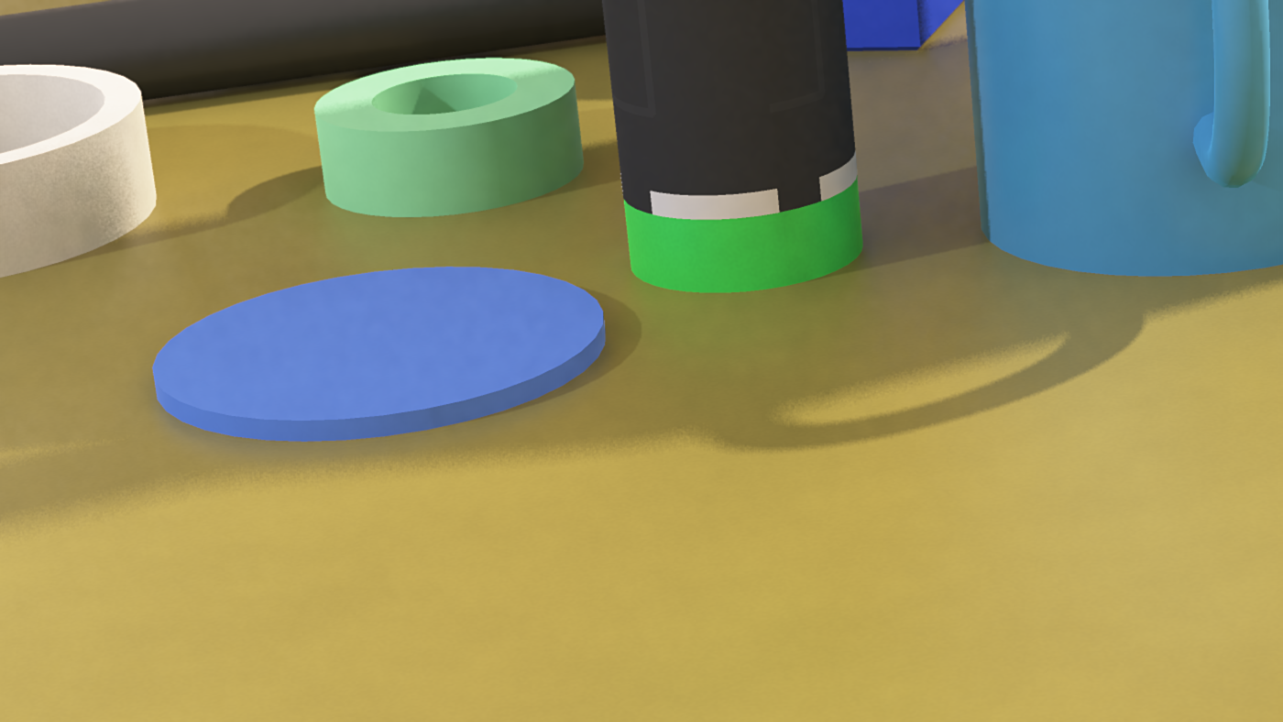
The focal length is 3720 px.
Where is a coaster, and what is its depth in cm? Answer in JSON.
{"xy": [379, 354], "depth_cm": 69.6}
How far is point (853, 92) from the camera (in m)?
0.850
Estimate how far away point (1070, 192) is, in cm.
70.8
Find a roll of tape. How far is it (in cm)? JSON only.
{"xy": [449, 137], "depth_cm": 78.4}
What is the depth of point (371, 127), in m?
0.790
